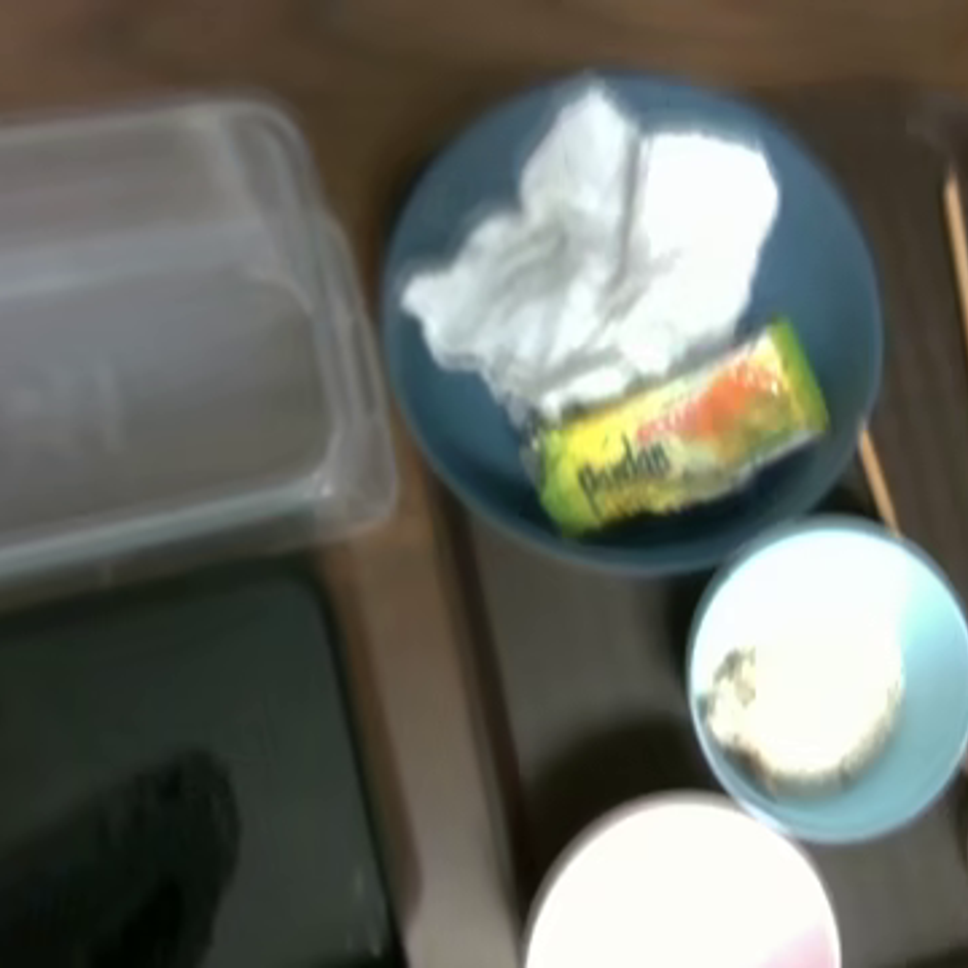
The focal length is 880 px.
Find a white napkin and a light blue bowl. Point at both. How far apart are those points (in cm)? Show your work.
White napkin: pixel (590, 291), depth ≈ 37.4 cm
Light blue bowl: pixel (829, 579), depth ≈ 37.4 cm
Gap in the image plane ≈ 16.0 cm
Depth gap = 37.4 − 37.4 = 0.0 cm
Distance = √(gap in the image plane² + depth gap²) = √(16.0² + 0.0²) = 16.0 cm
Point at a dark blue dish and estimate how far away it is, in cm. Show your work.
Position in the image: (816, 286)
Edge pixels: (505, 106), (757, 535)
Size in pixels = √((757 − 505)² + (535 − 106)²) = 498 px
Actual size ≈ 20.1 cm
Distance from the camera = focal length × actual size ÷ size in pixels = 880 × 20.1 ÷ 498 = 35.5 cm
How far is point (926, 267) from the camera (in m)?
0.424
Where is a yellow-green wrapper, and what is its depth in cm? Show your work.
Position in the image: (662, 453)
Edge pixels: (543, 504), (813, 378)
Size in pixels = √((813 − 543)² + (504 − 378)²) = 298 px
Actual size ≈ 13.1 cm
Distance from the camera = focal length × actual size ÷ size in pixels = 880 × 13.1 ÷ 298 = 38.7 cm
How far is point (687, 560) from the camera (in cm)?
34.0
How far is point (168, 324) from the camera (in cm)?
36.8
